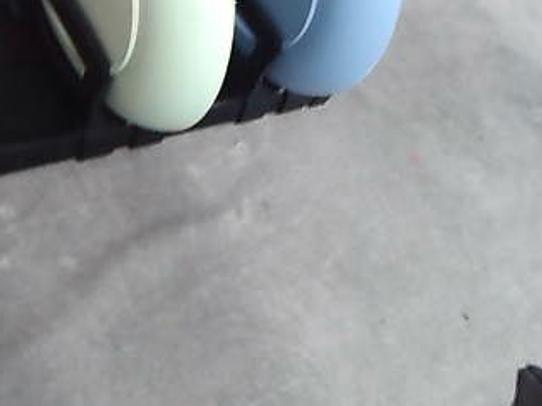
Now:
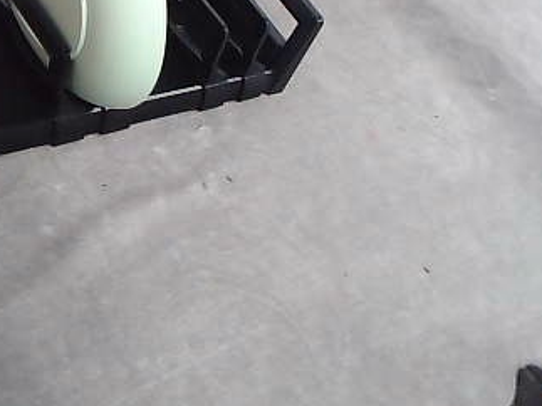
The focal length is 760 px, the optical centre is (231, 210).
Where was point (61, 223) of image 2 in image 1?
[83, 255]
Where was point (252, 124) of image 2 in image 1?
[292, 142]
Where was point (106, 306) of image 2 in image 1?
[129, 355]
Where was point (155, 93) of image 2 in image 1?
hidden
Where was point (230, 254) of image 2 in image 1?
[264, 295]
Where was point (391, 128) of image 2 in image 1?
[435, 150]
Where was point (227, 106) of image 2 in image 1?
[266, 119]
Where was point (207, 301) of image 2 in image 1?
[237, 351]
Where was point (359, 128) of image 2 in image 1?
[403, 149]
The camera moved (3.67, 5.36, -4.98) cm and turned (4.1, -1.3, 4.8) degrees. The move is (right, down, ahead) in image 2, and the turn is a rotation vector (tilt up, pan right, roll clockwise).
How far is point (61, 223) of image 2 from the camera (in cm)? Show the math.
Match in image 1: (83, 255)
Lens distortion: small
Corrected for the turn = (83, 255) rotated by (-4.1, 1.3, -4.8) degrees = (106, 321)
Shift in y = 321 - 223 = 98 px
Pixels from centre = 321 - 210 = 111 px
Depth = (focal length * move down - pixels from centre * move ahead) / shift = (760 * 5.36 - 111 * (-4.98)) / 98 = (4073.6 - (-552.78)) / 98 = 4626.38 / 98 = 47.2 cm
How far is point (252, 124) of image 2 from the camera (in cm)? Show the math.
Match in image 1: (292, 142)
Lens distortion: small
Corrected for the turn = (292, 142) rotated by (-4.1, 1.3, -4.8) degrees = (305, 191)
Shift in y = 191 - 124 = 67 px
Pixels from centre = 191 - 210 = -19 px
Depth = (focal length * move down - pixels from centre * move ahead) / shift = (760 * 5.36 - (-19) * (-4.98)) / 67 = (4073.6 - 94.62) / 67 = 3978.98 / 67 = 59.4 cm
